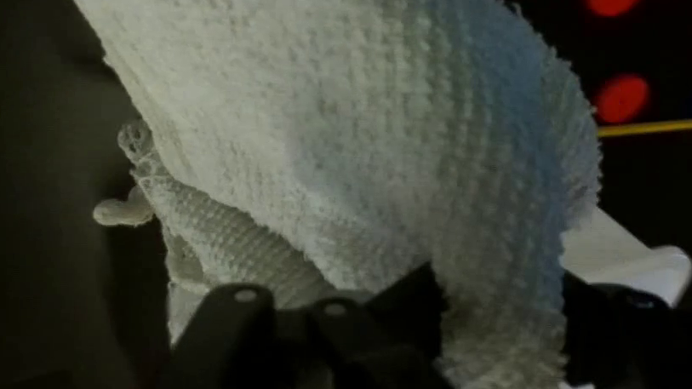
Prompt: Ranking the surface at (509, 312) and the surface at (149, 300) by distance from the camera, which comes out farther?
Response: the surface at (149, 300)

Prompt: Ranking the surface at (225, 328) and the surface at (613, 137) by distance from the camera, which comes out farther?
Response: the surface at (613, 137)

Prompt: what's the real distance the surface at (493, 151) to the surface at (509, 312)
In centimeters, please.
Response: 3.4 centimetres

Prompt: please estimate depth for the surface at (493, 151)
In centimeters, please.
Response: 12.3 centimetres

Prompt: How far does the camera sit from the surface at (427, 84) (centimeters)?
Response: 12.3 centimetres

